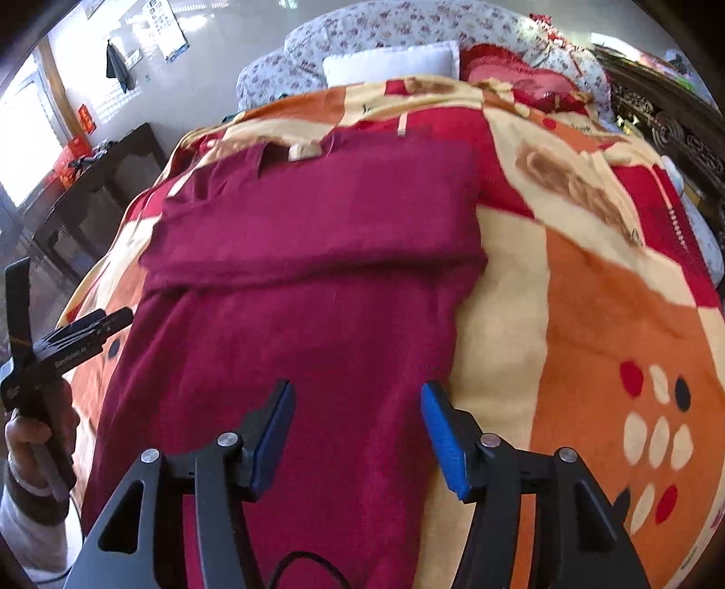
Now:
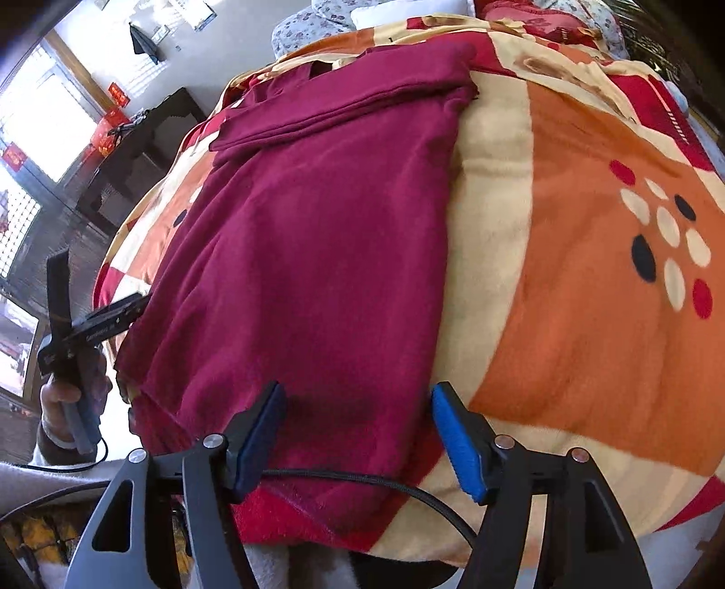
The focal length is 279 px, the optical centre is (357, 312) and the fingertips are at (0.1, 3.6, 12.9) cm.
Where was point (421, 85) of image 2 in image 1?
[411, 255]
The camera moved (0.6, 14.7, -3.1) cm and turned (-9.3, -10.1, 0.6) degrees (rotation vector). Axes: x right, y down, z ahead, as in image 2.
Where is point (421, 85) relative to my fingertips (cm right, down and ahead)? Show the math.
In image 1: (411, 255)
Lens distortion: too large to triangulate
Depth ≈ 19.1 cm
Right of the camera ≈ 6.0 cm
Down from the camera ≈ -21.3 cm
Offset = (right, down, depth) - fingertips = (6.0, -21.3, 19.1) - (0.1, 3.6, 12.9) = (5.9, -24.9, 6.2) cm
Between the fingers? no
